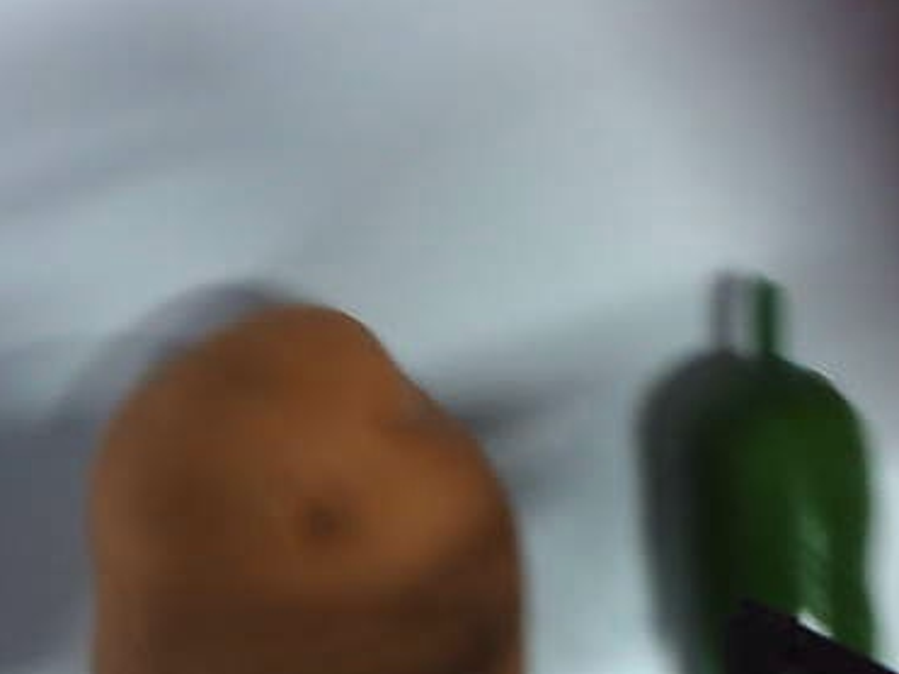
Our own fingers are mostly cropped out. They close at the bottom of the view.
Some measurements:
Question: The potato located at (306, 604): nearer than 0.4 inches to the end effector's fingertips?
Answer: No

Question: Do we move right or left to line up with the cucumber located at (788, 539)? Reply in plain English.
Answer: Horizontally, the cucumber located at (788, 539) is offset from the gripper to the right.

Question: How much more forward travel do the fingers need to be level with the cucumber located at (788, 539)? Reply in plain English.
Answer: In the gripper's forward direction, the gap from the tips to the cucumber located at (788, 539) measures 2.3 inches.

